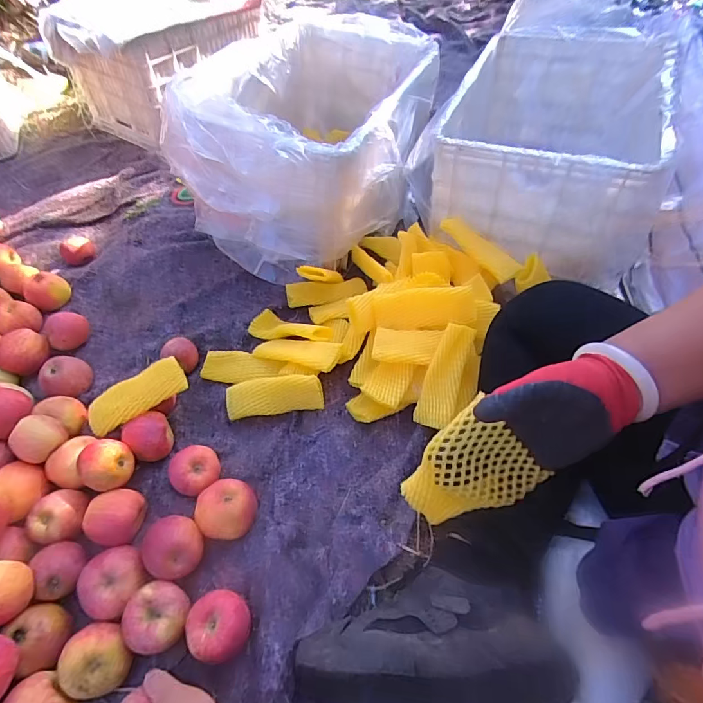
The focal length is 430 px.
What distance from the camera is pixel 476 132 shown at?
109.4 cm

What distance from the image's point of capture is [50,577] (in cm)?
52.8

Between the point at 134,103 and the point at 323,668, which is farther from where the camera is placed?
the point at 134,103

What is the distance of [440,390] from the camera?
61.7 cm

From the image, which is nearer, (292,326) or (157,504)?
(157,504)

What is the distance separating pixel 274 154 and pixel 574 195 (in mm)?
470

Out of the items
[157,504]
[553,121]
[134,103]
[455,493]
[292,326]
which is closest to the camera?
[455,493]

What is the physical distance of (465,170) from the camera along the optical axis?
707 millimetres

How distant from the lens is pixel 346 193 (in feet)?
2.315

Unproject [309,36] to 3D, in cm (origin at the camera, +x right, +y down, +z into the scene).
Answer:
(-9.7, -71.8, 96.0)

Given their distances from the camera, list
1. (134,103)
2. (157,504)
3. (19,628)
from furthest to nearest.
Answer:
(134,103)
(157,504)
(19,628)

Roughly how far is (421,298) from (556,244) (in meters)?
0.292

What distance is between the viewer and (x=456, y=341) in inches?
24.43

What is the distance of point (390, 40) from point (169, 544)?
1047 millimetres

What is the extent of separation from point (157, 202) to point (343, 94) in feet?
1.745

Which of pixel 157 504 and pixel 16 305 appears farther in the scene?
pixel 16 305

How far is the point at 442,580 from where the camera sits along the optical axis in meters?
0.502

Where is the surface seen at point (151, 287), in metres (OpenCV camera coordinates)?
(-0.408, -0.131, 0.870)

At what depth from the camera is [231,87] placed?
86.7 centimetres

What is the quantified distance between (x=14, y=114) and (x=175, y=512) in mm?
1693

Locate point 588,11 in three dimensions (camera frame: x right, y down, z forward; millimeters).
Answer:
(793, -1140, 1426)

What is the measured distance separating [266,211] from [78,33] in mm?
814

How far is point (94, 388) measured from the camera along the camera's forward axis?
70.3cm
